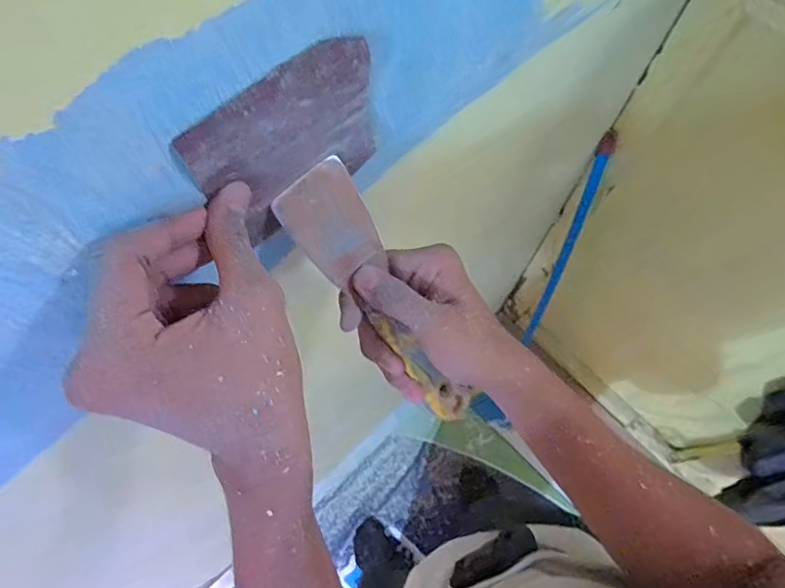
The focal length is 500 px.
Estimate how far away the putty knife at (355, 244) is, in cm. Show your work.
Opposite edges: (310, 168), (452, 420)
Real span across the line of sight ≈ 17.7 cm
Span in pixels = √((452 − 310)² + (420 − 168)²) = 289 px
Distance from the camera = focal length × real span ÷ span in pixels = 500 × 17.7 ÷ 289 = 30.6 cm
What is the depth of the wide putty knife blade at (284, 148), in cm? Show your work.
Opposite edges: (187, 173), (369, 47)
Real span across the line of sight ≈ 10.8 cm
Span in pixels = √((369 − 187)² + (173 − 47)²) = 221 px
Distance from the camera = focal length × real span ÷ span in pixels = 500 × 10.8 ÷ 221 = 24.4 cm
